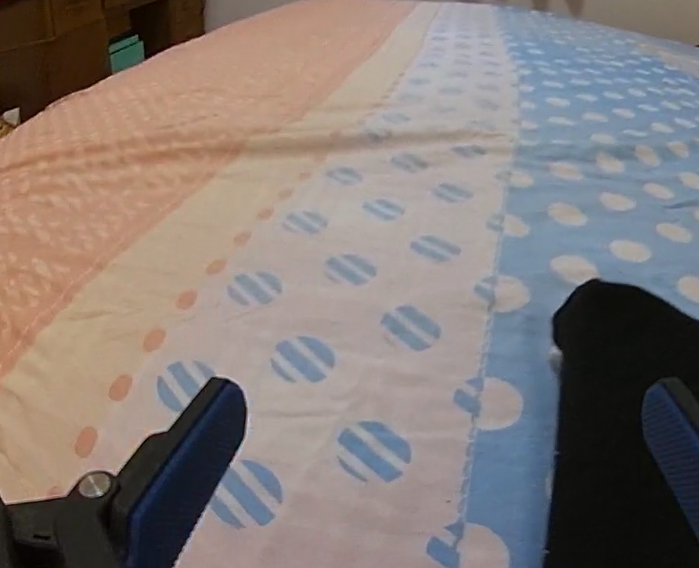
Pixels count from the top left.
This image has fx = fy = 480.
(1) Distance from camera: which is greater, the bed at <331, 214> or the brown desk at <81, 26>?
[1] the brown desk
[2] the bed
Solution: [1] the brown desk
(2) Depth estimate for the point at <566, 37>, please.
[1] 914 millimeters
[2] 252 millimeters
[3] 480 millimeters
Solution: [1] 914 millimeters
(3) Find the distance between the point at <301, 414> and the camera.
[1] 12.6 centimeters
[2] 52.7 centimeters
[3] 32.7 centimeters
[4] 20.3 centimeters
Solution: [4] 20.3 centimeters
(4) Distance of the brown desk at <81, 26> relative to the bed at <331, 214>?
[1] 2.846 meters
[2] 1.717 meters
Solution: [2] 1.717 meters
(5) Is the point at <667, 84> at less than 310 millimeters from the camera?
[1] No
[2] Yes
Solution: [1] No
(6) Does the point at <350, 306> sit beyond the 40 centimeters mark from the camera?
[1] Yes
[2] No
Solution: [2] No
